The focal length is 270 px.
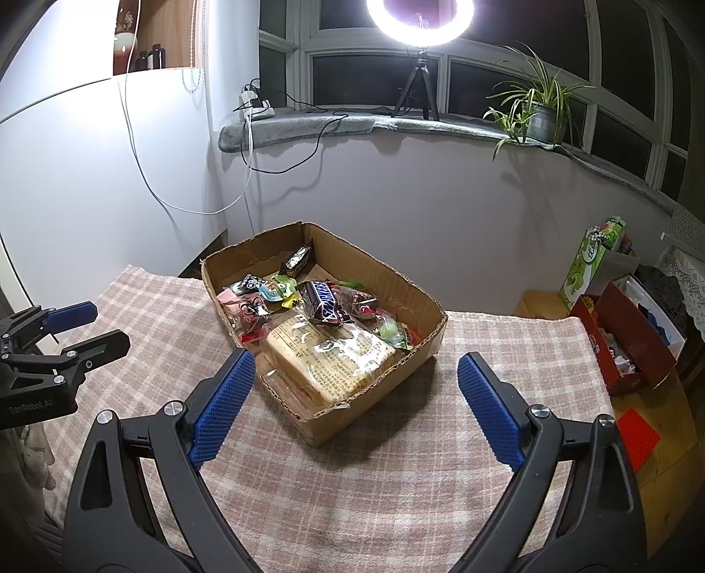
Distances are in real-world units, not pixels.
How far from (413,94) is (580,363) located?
68.1cm

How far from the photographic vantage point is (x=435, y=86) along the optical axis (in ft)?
3.439

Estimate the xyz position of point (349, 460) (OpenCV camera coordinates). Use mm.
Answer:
(-4, 152, 190)

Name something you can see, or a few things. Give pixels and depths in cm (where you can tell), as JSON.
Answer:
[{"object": "red box", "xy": [625, 344]}, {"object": "open cardboard box", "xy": [422, 352], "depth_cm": 22.3}, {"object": "large clear-wrapped cracker pack", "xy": [333, 357]}, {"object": "ring light", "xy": [420, 22]}, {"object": "green carton", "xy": [592, 260]}, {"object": "cloth-covered table", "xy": [396, 485], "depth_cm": 17.0}]

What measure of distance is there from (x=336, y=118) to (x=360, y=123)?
0.058 meters

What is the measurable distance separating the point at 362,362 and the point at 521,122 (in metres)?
0.570

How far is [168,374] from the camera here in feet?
0.796

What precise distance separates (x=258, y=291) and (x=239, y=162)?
1.671 ft

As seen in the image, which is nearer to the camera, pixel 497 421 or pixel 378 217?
pixel 497 421

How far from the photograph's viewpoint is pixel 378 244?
745 millimetres

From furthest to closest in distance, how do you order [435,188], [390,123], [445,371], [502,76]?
1. [502,76]
2. [435,188]
3. [390,123]
4. [445,371]

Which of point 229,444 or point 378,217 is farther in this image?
point 378,217

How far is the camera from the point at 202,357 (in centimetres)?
26.7

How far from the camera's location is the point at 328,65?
1.067 metres

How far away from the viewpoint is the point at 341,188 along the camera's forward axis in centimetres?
67.1

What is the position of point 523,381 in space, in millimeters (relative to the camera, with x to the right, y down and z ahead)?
(185, 112, 240)

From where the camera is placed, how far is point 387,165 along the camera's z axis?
2.014 ft

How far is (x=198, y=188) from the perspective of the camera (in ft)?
2.067
